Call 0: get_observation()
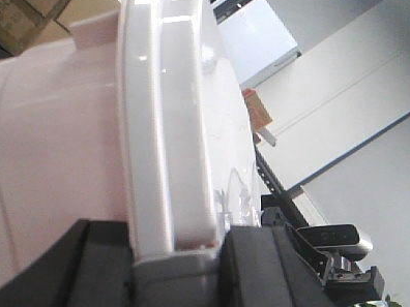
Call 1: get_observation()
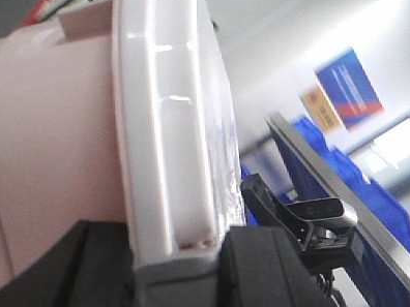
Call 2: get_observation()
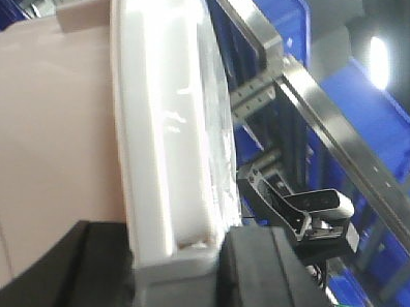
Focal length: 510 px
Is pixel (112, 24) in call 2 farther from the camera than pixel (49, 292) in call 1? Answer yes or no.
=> yes
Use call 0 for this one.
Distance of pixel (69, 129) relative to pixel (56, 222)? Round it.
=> 1 inch
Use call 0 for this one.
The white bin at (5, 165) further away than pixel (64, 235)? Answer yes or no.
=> yes
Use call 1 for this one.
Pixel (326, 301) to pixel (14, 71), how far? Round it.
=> 4 inches
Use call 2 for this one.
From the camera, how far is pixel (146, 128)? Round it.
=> 4 inches
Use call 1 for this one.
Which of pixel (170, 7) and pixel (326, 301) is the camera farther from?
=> pixel (170, 7)
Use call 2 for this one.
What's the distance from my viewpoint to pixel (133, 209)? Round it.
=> 4 inches
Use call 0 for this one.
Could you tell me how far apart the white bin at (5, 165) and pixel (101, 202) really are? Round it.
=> 1 inch
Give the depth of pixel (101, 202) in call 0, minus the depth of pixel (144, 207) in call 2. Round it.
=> 1 inch
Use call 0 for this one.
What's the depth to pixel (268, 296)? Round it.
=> 3 inches
